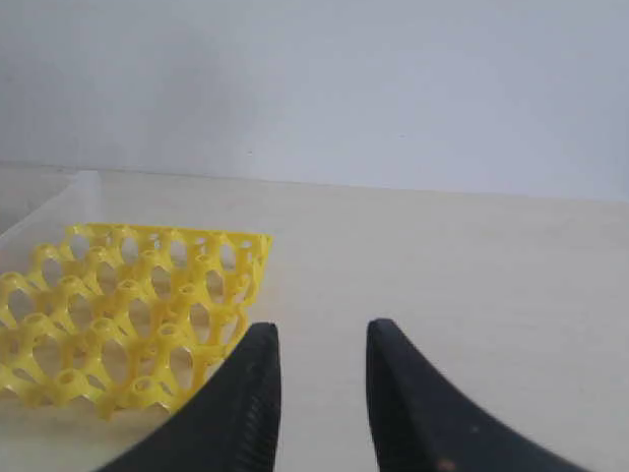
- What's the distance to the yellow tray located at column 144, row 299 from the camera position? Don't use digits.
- Forty centimetres.
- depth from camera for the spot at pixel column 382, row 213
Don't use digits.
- Sixty-four centimetres.
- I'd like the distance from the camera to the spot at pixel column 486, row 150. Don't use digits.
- Sixty-eight centimetres.
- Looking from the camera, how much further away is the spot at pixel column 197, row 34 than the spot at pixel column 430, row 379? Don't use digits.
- Fifty-four centimetres.
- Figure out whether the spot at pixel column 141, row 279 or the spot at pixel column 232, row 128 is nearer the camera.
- The spot at pixel column 141, row 279.
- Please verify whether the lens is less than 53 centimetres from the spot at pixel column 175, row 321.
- Yep.
